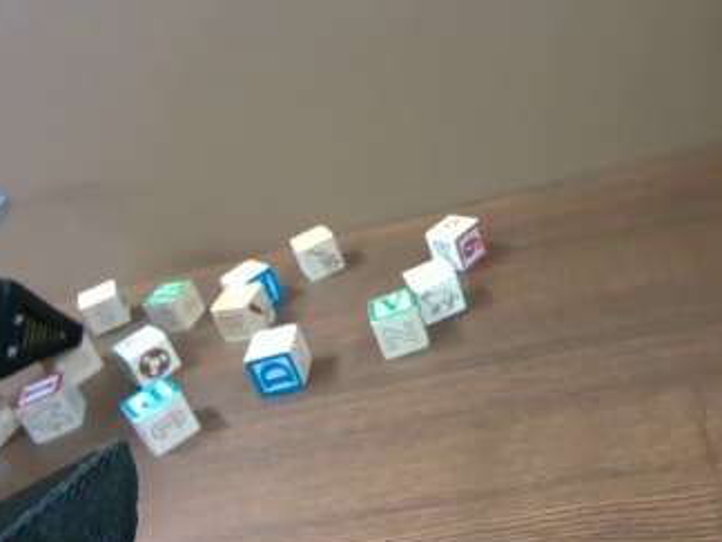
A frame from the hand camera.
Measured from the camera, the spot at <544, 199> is 23.2 in away.
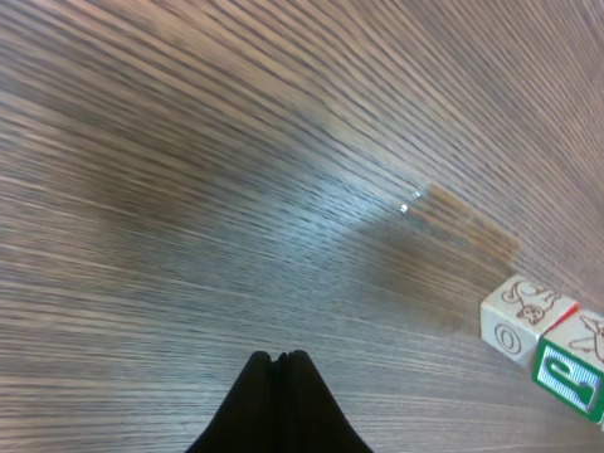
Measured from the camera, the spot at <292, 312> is 5.6 in away.
